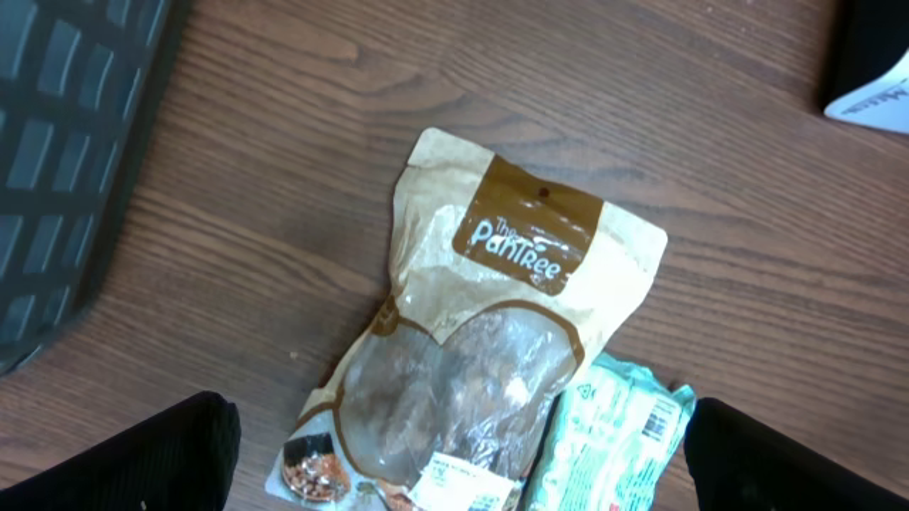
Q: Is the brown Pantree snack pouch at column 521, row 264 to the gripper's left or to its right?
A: Right.
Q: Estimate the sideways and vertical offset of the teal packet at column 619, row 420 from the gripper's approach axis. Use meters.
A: 0.096 meters right and 0.133 meters down.
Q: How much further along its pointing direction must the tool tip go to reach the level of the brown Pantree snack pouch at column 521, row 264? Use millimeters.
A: Around 154 millimeters.
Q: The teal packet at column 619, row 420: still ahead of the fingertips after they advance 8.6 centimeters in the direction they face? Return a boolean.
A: True
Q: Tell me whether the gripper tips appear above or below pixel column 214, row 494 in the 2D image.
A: Above.
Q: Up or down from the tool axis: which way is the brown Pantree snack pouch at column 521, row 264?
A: Down.
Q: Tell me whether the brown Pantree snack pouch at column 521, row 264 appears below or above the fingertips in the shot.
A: Above.
